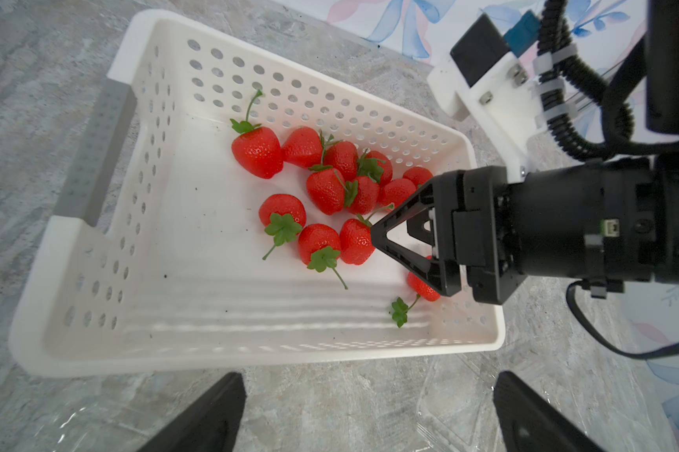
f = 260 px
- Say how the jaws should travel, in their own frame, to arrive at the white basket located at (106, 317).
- 6.1 inches left / 0.9 inches down / 2.1 inches forward
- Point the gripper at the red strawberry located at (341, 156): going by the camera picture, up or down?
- Up
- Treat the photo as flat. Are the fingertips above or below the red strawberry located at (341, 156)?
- Below
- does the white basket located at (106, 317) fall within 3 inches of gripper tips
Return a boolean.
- False
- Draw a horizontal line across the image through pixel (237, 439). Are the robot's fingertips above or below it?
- Above
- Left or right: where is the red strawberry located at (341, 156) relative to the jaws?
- Left
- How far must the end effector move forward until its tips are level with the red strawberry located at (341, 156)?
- 8.3 inches
